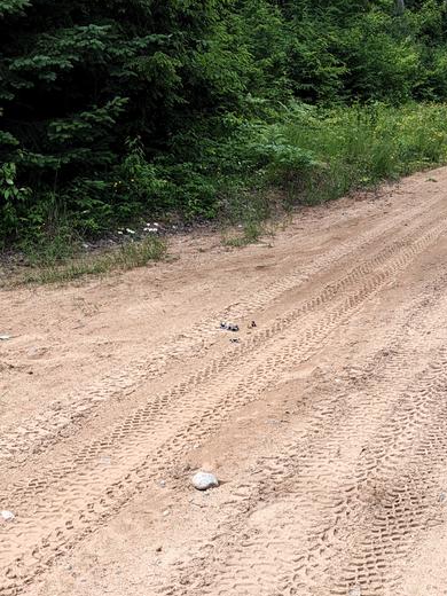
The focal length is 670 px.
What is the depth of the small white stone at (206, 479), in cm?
351.6
